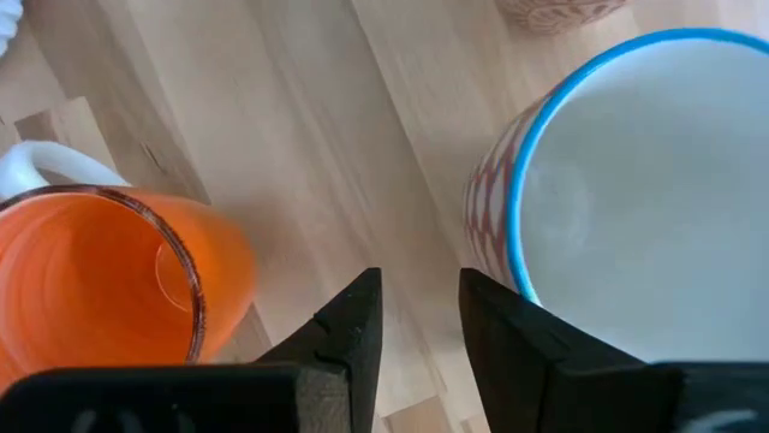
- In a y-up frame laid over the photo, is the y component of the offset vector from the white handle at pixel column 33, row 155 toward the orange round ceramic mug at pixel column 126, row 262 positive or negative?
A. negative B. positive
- A
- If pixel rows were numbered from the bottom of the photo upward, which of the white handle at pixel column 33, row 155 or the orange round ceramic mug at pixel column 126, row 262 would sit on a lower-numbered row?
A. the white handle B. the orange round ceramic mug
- B
